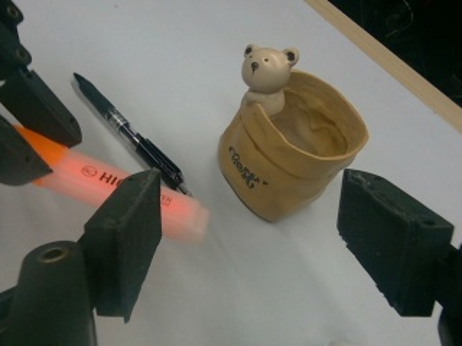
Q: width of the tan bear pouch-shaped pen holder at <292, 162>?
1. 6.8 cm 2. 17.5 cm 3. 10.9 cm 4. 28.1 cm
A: 1
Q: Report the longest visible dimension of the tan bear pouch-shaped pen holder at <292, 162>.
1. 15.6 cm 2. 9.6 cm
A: 2
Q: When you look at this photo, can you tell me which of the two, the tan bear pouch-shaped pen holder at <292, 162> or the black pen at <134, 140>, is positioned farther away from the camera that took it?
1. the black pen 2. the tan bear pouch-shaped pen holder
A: 1
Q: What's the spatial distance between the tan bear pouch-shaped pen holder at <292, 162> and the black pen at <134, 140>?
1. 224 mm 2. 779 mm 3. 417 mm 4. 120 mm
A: 4
